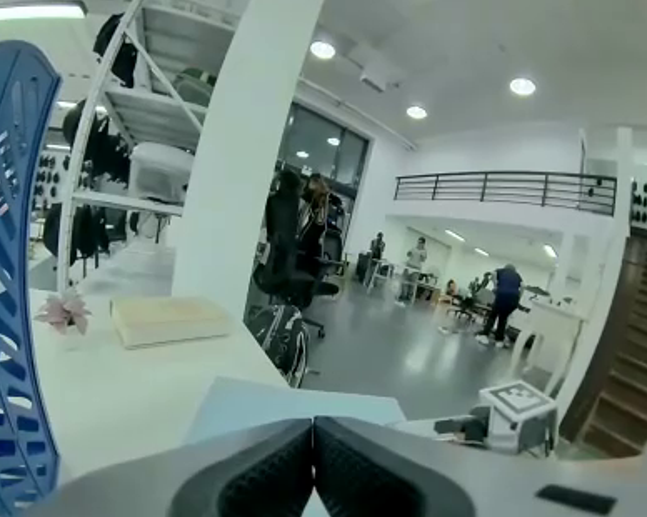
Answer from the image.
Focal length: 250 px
Which has the lower depth value, point (265, 169) or point (446, 332)?
Answer:
The nearer one is point (265, 169).
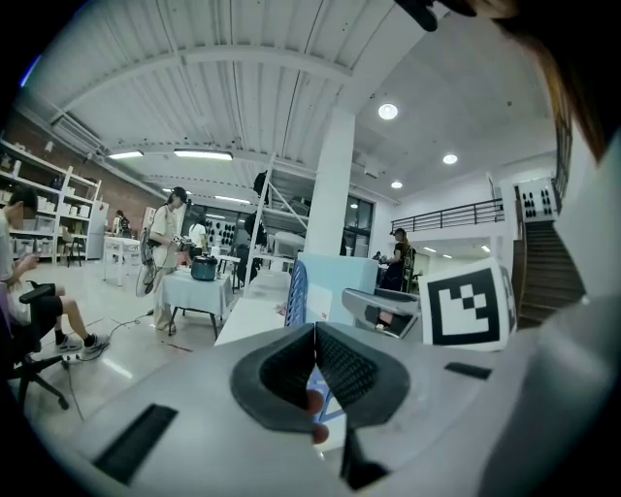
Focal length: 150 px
Which has the lower depth value, point (329, 218) or point (447, 236)?
Answer:
The nearer one is point (329, 218).
